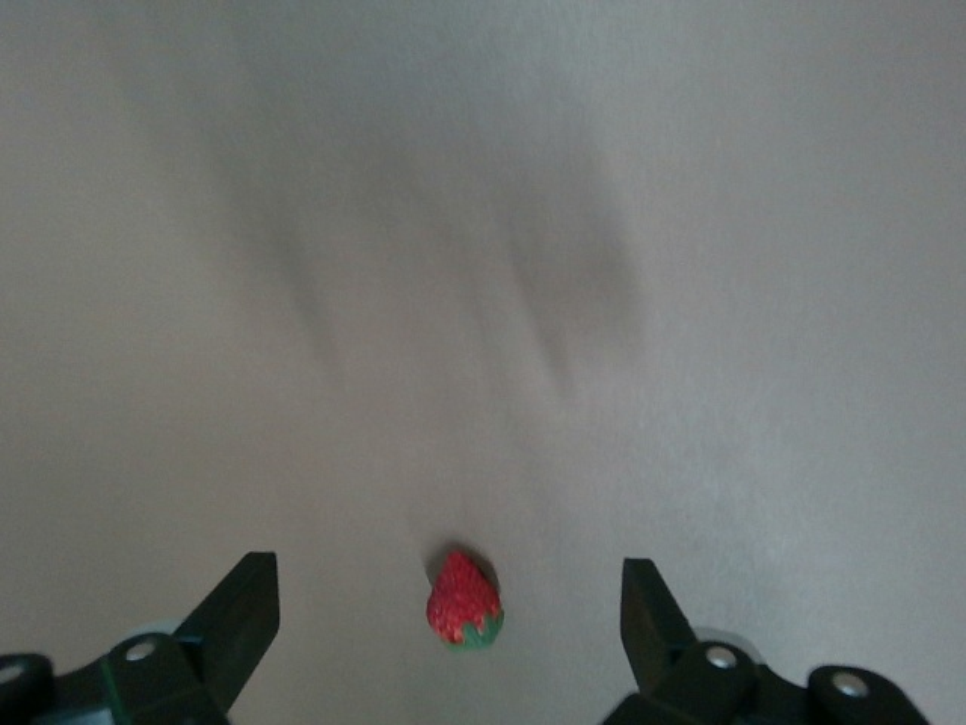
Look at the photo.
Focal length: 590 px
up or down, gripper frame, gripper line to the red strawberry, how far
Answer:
Down: 48 mm.
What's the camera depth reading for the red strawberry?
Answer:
Roughly 247 mm.
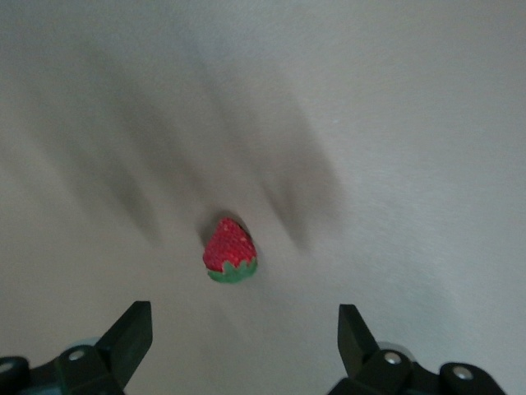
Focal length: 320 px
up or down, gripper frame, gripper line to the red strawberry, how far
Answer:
Up: 27 mm.
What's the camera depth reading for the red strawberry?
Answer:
Roughly 188 mm.
